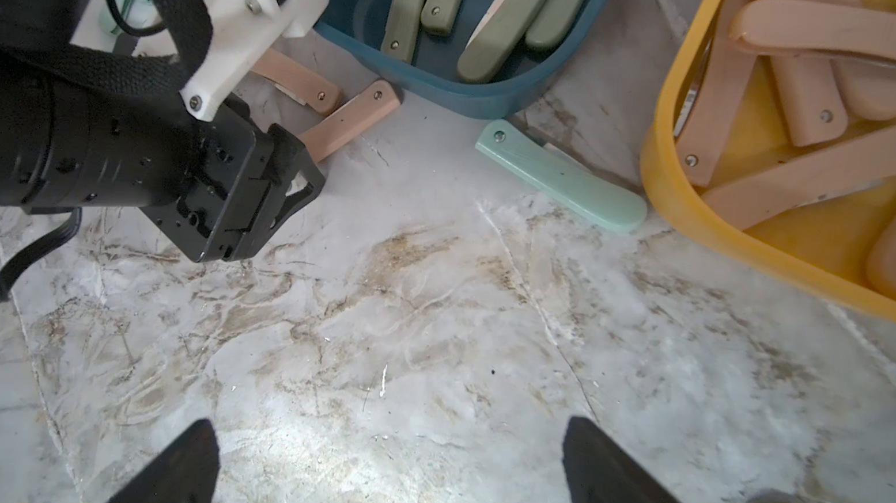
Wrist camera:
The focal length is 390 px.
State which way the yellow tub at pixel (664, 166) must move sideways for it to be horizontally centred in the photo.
left

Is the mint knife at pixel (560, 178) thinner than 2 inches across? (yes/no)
yes

